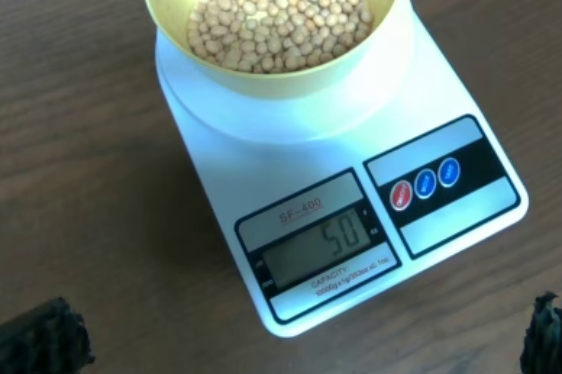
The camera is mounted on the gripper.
What is the depth gap between the gripper fingertips and the scale at <317, 244>, along the approach direction only? Reply in plain English. About 122mm along the axis.
